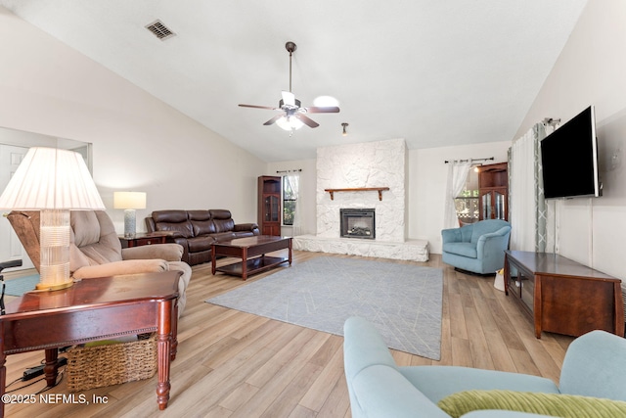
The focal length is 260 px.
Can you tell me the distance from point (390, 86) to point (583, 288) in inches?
126

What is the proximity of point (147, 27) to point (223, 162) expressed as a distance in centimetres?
324

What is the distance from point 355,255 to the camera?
5496 mm

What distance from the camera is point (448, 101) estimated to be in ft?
13.1

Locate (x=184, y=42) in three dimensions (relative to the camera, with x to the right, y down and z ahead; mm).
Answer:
(-1719, -2222, 3408)

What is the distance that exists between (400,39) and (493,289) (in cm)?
324

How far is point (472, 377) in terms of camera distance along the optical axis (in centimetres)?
92

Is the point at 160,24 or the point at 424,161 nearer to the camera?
the point at 160,24

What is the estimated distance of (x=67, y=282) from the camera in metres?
1.37

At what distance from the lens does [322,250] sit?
5945mm

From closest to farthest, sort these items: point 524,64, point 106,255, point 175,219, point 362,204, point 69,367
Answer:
point 69,367, point 106,255, point 524,64, point 175,219, point 362,204

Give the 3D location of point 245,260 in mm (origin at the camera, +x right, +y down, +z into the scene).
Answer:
(-940, 717, 3525)

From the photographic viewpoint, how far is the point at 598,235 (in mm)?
2139

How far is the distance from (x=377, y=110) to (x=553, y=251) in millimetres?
3153

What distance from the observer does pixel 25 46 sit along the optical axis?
11.1 ft

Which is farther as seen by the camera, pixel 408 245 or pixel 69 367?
pixel 408 245

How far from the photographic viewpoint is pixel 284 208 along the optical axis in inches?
291

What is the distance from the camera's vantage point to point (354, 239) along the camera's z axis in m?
5.88

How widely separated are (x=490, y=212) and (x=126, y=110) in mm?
6877

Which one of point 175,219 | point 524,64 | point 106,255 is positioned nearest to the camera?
point 106,255

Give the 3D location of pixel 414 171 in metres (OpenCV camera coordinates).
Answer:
(2.30, -0.84, 5.79)

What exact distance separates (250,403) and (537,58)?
14.5 ft
